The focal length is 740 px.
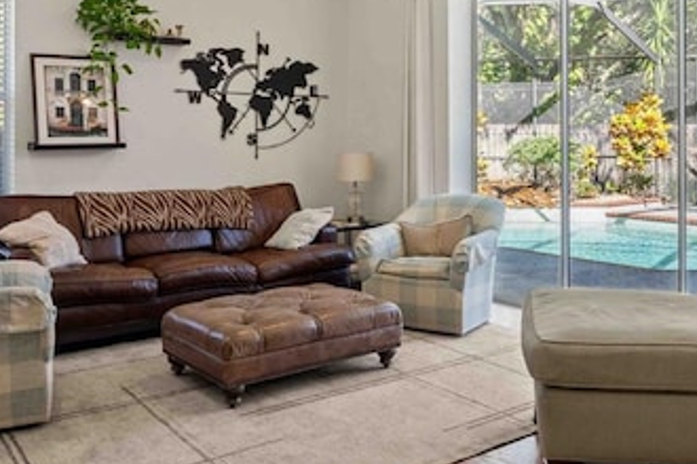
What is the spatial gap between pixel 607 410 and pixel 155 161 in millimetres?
4092

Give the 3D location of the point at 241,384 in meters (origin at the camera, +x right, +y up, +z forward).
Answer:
(-0.46, -0.67, 3.44)

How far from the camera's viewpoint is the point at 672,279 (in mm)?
4451

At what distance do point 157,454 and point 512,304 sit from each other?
120 inches

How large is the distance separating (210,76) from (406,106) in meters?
1.53

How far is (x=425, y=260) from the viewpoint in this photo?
475 cm

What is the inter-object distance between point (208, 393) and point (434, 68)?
122 inches

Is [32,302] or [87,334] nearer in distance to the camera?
[32,302]

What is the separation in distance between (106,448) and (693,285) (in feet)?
10.7

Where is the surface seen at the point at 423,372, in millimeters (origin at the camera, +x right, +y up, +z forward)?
(396, -716, 3892)

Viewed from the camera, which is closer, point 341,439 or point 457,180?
point 341,439

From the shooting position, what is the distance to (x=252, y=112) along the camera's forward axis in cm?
606

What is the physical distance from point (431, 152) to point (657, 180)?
1.84 metres

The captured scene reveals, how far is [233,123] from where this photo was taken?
5970 millimetres

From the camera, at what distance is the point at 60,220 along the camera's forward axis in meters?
4.95

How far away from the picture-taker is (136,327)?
15.2ft

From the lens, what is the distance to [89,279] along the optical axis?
14.5ft

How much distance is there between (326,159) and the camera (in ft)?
21.4

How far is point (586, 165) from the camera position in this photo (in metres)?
4.90

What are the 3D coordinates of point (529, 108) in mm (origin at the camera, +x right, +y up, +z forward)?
(1322, 902, 5272)

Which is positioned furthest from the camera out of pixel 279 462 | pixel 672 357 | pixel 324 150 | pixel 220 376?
pixel 324 150

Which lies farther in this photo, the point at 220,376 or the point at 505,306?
the point at 505,306

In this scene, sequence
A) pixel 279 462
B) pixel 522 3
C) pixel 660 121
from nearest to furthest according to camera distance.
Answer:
pixel 279 462
pixel 660 121
pixel 522 3
